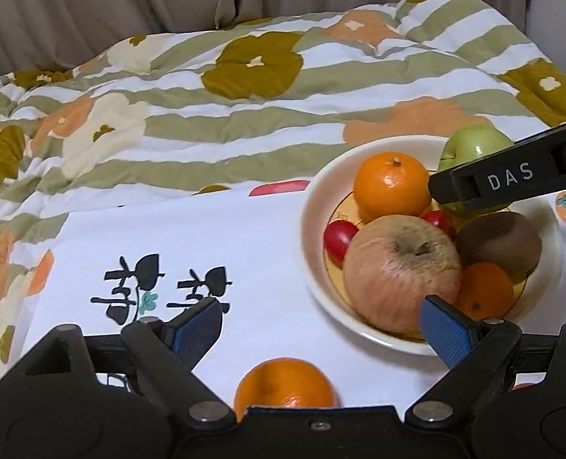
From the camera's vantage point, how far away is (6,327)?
1.720ft

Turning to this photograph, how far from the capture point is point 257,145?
2.282ft

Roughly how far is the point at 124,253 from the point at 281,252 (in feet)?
0.491

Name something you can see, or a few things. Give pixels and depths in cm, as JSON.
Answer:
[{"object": "red apple", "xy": [400, 271], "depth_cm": 19.4}, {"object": "loose orange", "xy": [286, 385], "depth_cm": 19.1}, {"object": "white cloth", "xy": [250, 250], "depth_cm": 30.9}, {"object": "kiwi", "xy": [499, 243], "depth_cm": 22.5}]

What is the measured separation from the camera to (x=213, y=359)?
253 millimetres

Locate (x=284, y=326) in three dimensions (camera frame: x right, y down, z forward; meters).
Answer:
(0.001, 0.068, 0.261)

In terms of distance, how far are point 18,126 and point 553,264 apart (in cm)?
122.9

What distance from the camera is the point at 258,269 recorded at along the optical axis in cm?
29.6

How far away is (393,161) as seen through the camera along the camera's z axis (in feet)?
0.878

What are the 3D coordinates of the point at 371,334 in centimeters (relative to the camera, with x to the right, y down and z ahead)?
(5.0, 6.1, 20.8)

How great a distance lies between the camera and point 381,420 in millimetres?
60

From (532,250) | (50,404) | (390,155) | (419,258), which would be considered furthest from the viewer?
(390,155)

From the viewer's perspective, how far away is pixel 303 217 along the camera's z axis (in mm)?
277

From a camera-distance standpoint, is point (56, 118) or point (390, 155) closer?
point (390, 155)

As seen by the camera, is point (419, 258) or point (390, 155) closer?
point (419, 258)

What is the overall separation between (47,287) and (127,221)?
0.354 ft

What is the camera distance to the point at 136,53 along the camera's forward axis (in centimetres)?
106.3

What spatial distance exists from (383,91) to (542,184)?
665 mm
